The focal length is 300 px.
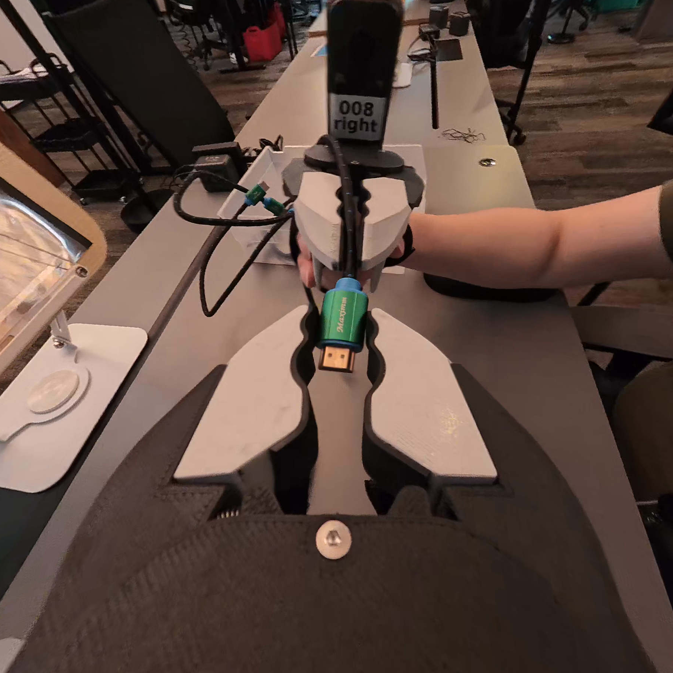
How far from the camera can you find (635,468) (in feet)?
1.153

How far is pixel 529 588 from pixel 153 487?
6.9 cm

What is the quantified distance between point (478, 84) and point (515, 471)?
49.95 inches

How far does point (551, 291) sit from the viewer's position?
401 millimetres

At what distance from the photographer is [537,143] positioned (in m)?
1.928

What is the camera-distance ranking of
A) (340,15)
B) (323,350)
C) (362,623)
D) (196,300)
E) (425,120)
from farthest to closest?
(425,120), (196,300), (340,15), (323,350), (362,623)

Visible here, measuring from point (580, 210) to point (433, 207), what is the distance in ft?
0.863

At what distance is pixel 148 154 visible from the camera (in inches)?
98.96

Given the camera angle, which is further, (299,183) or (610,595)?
(299,183)

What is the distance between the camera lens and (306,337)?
10.7cm

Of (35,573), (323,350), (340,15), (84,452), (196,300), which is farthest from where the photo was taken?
(196,300)

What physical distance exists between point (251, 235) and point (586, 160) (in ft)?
7.491

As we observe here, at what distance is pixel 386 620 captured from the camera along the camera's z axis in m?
0.042

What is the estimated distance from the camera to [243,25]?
3.528m

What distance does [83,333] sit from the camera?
47.3cm

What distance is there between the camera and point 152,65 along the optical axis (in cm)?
83.2

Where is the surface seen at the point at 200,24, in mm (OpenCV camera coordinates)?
(-1549, -3572, 3393)

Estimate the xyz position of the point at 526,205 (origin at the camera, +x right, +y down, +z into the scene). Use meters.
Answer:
(0.341, -0.236, 0.526)

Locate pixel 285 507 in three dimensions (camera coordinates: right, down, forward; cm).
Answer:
(-5.1, 17.2, 30.6)

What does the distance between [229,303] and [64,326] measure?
0.210 metres

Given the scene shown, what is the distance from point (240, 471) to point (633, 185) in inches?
93.84

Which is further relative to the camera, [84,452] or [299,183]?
[84,452]
